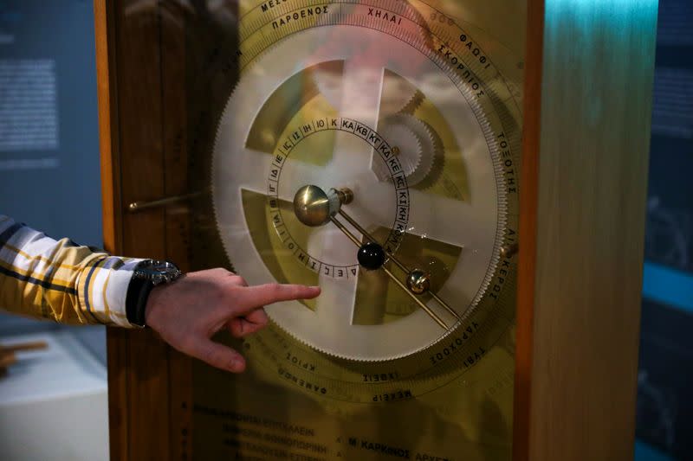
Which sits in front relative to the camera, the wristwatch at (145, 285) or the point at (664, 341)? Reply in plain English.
The wristwatch at (145, 285) is nearer.
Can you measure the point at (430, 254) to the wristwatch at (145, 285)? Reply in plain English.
My estimate is 0.29 m.
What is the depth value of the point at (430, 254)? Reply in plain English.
Around 1.37 m.
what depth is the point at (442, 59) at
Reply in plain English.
The point at (442, 59) sits about 1.33 m away.
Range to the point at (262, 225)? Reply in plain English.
The point at (262, 225) sits about 1.49 m away.
